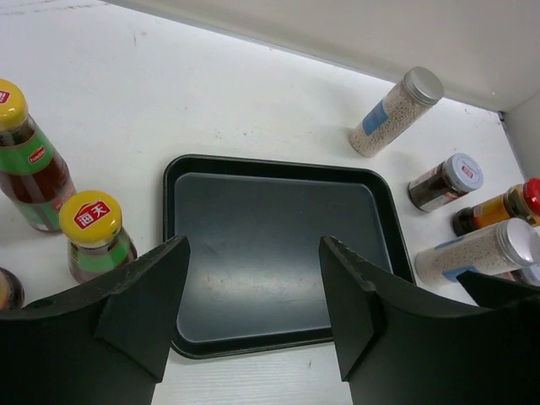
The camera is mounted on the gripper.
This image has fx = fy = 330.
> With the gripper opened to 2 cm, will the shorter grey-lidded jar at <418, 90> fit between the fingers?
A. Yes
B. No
B.
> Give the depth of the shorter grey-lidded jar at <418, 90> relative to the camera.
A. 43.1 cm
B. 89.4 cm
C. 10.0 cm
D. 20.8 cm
A.
